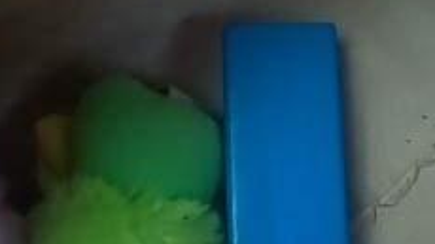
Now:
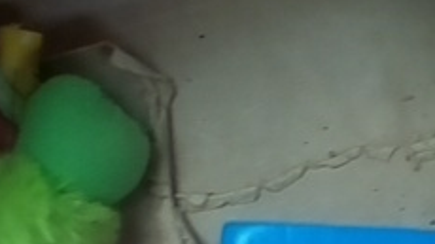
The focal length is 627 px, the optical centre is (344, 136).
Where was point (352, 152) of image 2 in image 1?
out of view
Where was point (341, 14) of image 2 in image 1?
out of view
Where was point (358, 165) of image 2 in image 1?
out of view
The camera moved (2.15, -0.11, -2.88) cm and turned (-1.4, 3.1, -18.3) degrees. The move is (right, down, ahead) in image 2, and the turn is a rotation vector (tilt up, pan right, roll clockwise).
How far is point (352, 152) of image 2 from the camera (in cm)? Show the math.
Match in image 1: out of view, so can't triangulate
Depth by eye ≈ 21.2 cm
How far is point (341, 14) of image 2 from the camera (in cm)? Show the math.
Match in image 1: out of view, so can't triangulate
Depth by eye ≈ 21.2 cm
